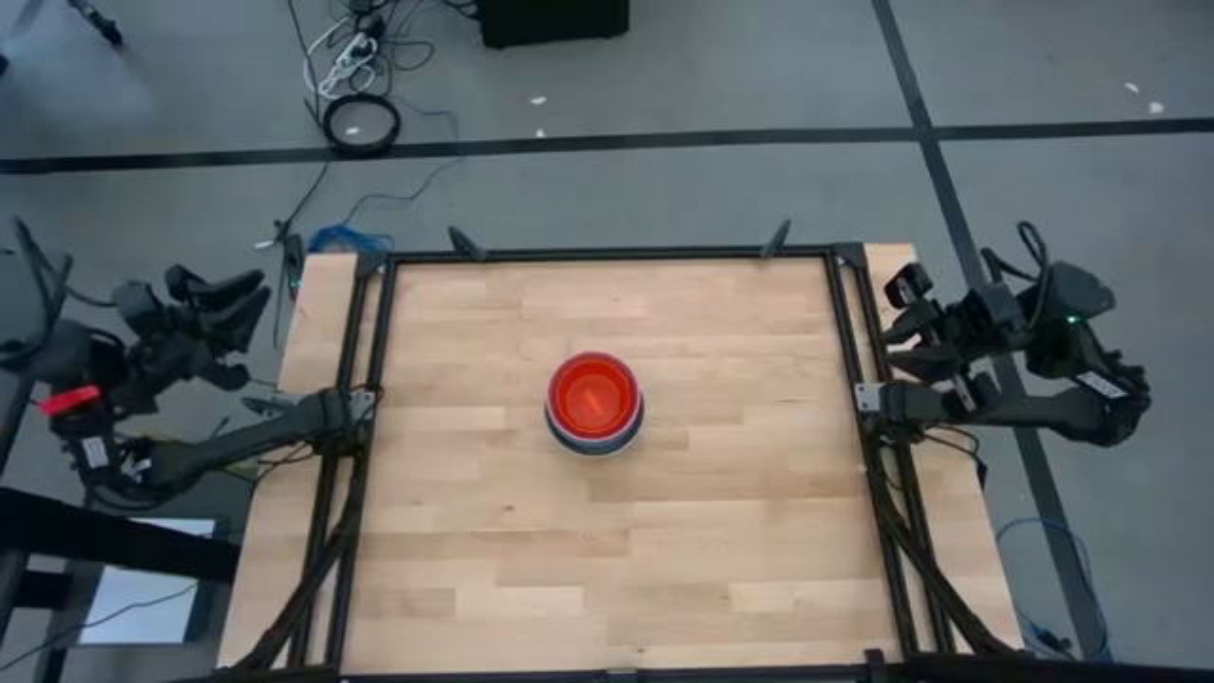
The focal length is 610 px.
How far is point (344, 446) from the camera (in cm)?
95.2
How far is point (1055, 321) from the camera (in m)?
0.621
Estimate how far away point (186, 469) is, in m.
0.881
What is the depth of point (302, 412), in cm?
91.0
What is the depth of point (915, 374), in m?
0.664
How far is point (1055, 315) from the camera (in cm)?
61.7
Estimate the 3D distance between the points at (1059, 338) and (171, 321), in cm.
98.2
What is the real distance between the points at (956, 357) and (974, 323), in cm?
4.4
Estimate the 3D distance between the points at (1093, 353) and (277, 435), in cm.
110.2
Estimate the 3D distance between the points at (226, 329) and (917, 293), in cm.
78.8
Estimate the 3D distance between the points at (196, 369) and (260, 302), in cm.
10.3
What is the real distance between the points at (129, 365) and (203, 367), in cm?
11.2
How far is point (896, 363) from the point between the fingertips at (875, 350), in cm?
2.6
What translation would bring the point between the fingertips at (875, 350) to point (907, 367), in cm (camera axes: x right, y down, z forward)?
3.8, 1.9, 0.7
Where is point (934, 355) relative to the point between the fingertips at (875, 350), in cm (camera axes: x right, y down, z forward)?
5.9, 0.6, -0.8
